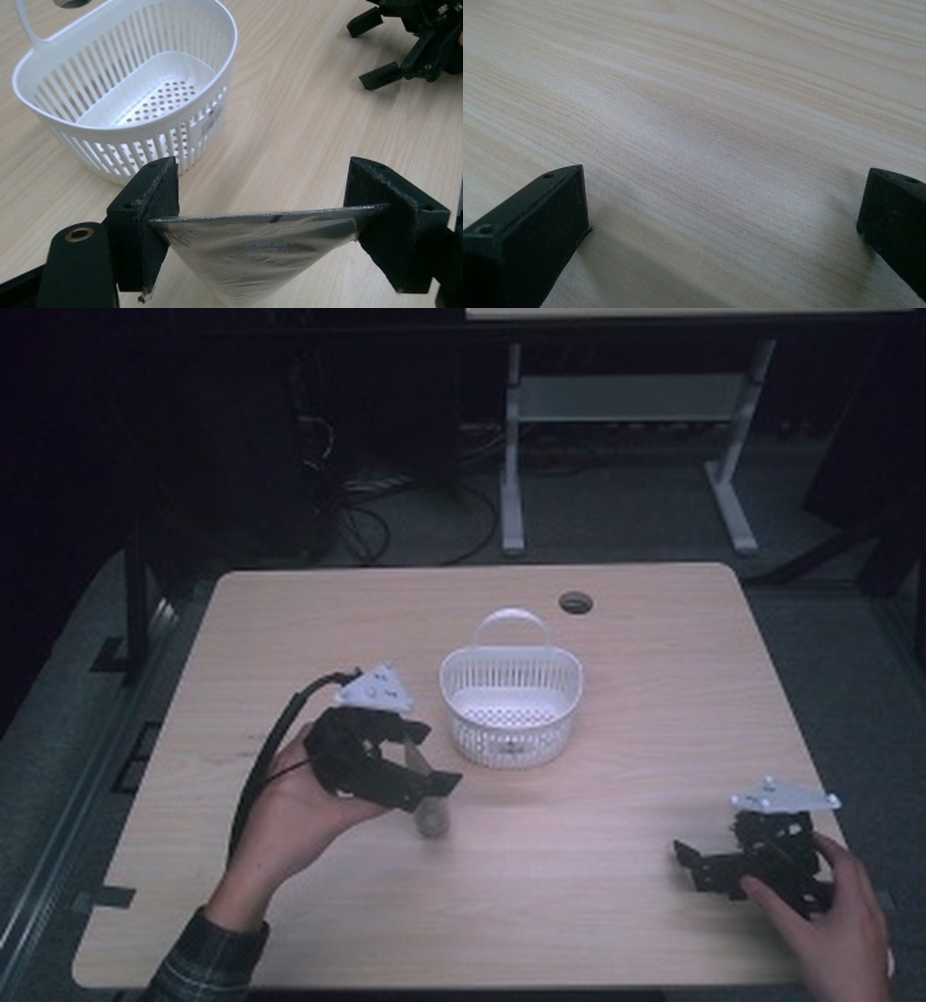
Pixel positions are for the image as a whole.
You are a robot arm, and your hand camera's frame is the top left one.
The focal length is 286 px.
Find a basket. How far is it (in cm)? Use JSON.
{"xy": [126, 84], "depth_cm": 27.7}
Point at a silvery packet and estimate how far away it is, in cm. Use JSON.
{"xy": [257, 251], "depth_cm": 7.8}
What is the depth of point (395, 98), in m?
0.337
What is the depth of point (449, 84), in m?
0.357
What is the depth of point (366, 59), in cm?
36.8
